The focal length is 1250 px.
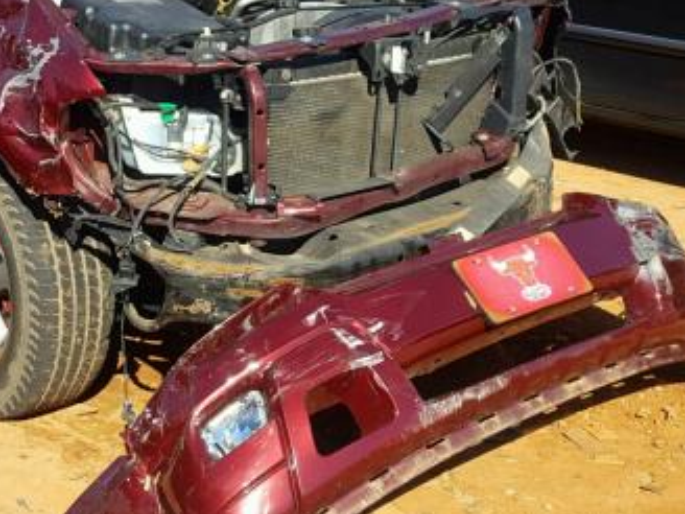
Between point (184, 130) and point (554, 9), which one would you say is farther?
point (554, 9)

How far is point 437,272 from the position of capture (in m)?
3.10

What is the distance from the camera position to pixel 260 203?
3.02m

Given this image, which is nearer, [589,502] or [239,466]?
[239,466]

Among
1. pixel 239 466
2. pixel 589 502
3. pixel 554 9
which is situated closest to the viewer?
pixel 239 466

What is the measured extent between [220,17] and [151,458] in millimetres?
1160

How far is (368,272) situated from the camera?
314cm

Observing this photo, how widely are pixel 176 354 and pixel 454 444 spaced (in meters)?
1.19

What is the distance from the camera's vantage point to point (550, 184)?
3935mm

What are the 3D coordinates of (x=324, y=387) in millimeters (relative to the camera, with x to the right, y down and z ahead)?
(-42, 300, 2895)

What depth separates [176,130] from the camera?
119 inches

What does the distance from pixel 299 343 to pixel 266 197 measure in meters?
0.40

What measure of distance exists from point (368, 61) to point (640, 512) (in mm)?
1341

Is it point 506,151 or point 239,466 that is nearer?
point 239,466

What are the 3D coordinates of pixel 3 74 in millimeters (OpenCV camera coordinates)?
(-822, -442, 2958)

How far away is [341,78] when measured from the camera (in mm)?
3191

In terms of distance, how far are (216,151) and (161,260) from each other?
31 cm

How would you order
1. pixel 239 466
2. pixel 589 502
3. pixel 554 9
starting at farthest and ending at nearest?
pixel 554 9
pixel 589 502
pixel 239 466

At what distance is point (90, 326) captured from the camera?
320 centimetres

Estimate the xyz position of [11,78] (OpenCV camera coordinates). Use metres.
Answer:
(-0.79, -0.43, 2.93)

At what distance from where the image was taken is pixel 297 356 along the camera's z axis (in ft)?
9.28

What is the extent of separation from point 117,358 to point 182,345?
23 centimetres

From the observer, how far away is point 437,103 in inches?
141
